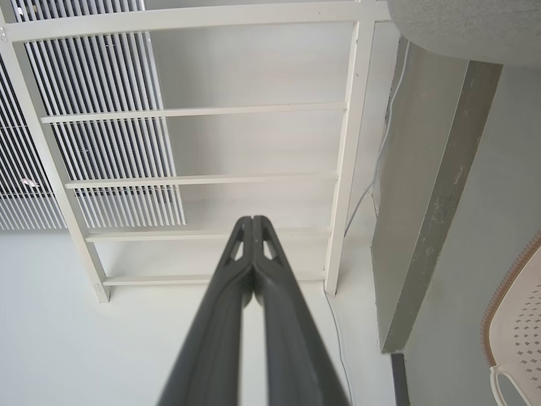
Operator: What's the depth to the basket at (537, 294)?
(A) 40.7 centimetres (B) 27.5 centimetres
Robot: A
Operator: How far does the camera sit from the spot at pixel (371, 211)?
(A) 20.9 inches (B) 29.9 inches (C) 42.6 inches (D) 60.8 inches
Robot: C
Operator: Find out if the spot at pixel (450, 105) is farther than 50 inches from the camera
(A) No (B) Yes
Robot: A
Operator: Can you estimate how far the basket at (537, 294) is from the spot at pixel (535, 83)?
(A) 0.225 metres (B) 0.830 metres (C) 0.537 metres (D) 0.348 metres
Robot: D
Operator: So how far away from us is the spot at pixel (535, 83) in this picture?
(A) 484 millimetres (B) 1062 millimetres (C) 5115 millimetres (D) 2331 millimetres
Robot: A
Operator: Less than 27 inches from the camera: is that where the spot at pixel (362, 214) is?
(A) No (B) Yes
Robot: A
